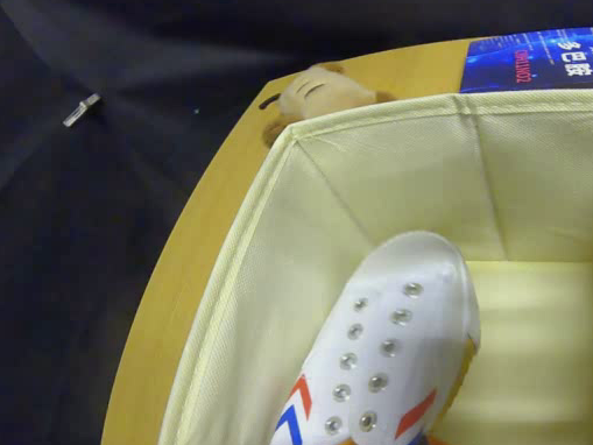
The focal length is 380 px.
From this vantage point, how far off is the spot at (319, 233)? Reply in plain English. Estimated at 212 mm.
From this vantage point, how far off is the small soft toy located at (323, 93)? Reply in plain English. Estimated at 451 mm.
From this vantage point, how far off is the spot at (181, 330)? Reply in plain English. Estimated at 432 mm.
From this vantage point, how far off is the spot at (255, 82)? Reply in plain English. Estimated at 840 mm.
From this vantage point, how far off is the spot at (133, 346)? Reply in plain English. Estimated at 473 mm.
